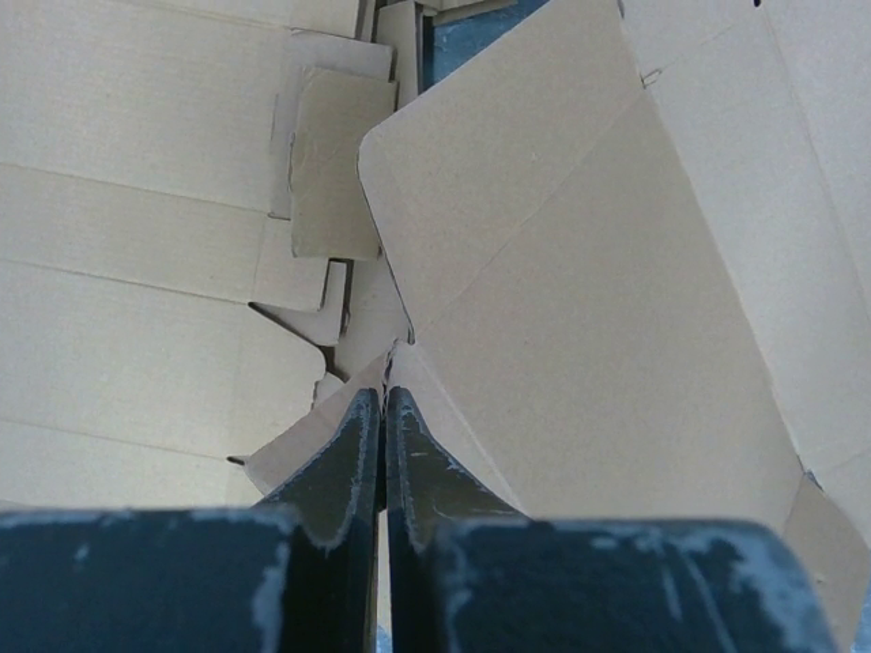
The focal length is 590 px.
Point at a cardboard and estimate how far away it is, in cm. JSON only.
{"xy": [347, 101], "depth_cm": 27.2}
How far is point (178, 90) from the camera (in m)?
0.30
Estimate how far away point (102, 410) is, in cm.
32.5
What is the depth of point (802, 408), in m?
0.32
